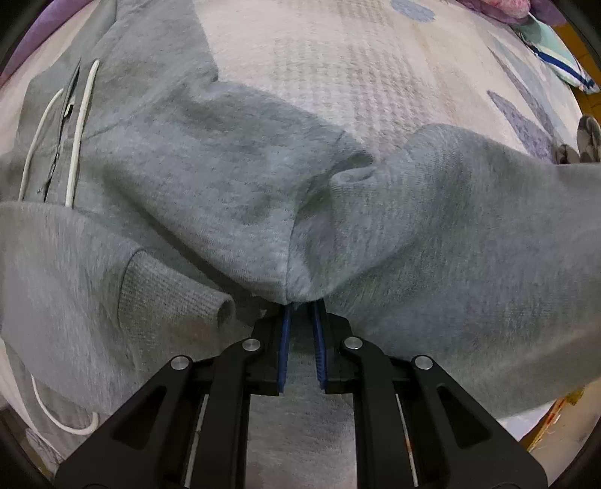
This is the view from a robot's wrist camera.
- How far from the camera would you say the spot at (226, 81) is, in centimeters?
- 10.6 cm.
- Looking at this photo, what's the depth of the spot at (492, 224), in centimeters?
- 9.5 cm.
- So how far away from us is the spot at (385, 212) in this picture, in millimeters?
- 91 mm.
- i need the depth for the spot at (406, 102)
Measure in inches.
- 4.7 in.
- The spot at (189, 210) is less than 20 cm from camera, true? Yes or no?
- Yes.
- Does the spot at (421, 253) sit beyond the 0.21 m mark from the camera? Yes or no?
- No.
